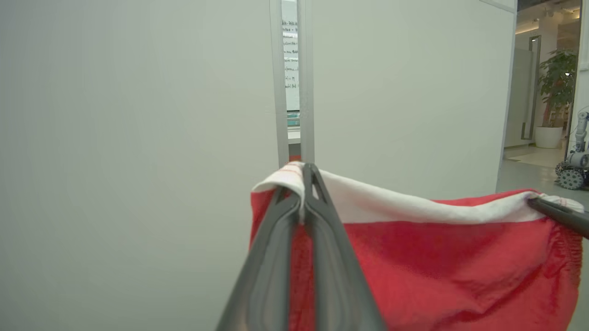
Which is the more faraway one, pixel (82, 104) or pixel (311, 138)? I'd go with pixel (311, 138).
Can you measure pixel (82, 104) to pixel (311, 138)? That's roughly 527 mm.
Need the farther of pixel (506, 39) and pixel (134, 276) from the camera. Farther: pixel (506, 39)
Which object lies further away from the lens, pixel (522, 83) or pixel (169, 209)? That's pixel (522, 83).
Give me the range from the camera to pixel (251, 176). Pixel (251, 176) sits about 593 mm away.
